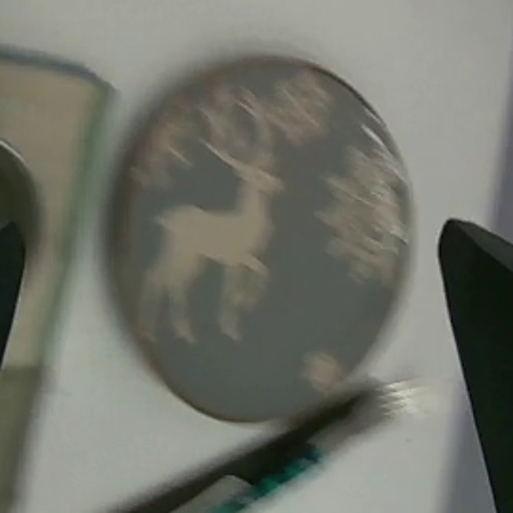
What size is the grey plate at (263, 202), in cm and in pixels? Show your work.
Actual size ≈ 21.1 cm
Edges: (245, 421), (274, 58)
Size in the image = √((274 − 245)² + (421 − 58)²) = 364 px
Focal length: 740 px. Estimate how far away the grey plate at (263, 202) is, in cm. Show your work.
Depth = focal length × actual size / size in the image = 740 × 21.1 / 364 = 42.9 cm
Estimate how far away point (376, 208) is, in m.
0.495
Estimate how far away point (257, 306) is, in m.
0.441
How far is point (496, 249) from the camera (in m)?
0.121
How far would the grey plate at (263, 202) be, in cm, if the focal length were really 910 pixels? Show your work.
Depth = focal length × actual size / size in the image = 910 × 21.1 / 364 = 52.8 cm
